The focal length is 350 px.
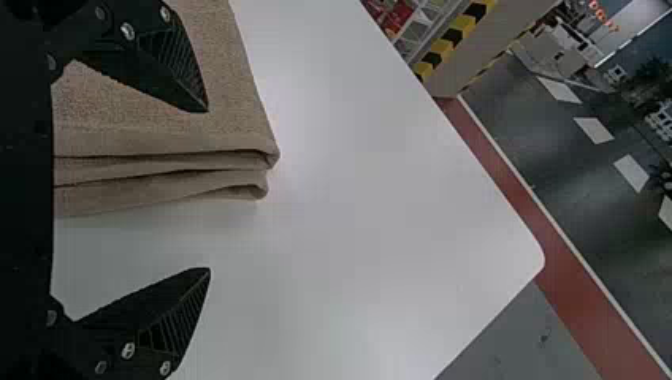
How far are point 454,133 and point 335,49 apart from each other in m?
0.24

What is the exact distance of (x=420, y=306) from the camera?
1.073ft

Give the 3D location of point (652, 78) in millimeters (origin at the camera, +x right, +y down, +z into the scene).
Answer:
(8553, -3035, 9401)

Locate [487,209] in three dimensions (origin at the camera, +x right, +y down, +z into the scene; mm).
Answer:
(213, 31, 499)

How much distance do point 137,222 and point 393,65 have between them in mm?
501

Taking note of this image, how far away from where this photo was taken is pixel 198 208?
0.877 ft

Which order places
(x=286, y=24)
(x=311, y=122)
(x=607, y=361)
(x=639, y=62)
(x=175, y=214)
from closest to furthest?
1. (x=175, y=214)
2. (x=311, y=122)
3. (x=286, y=24)
4. (x=607, y=361)
5. (x=639, y=62)

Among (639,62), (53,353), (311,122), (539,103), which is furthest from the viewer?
(639,62)

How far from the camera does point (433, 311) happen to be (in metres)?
0.33

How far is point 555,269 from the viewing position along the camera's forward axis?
2.38 metres

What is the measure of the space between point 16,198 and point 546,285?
2.61m

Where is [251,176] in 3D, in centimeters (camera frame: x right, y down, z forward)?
(-7.1, -0.9, 27.1)

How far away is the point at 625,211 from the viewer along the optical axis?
4.18 m

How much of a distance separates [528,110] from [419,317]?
483.4 centimetres

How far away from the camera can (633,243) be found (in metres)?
3.61

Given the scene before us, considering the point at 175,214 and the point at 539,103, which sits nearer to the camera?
the point at 175,214

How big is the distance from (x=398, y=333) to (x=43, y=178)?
271 millimetres

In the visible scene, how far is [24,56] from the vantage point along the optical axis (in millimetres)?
97

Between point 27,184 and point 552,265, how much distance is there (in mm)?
2828

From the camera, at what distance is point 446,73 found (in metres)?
2.59

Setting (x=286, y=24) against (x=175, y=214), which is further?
(x=286, y=24)

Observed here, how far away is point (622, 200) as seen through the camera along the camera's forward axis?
4.38m

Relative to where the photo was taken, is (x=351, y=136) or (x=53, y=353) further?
(x=351, y=136)
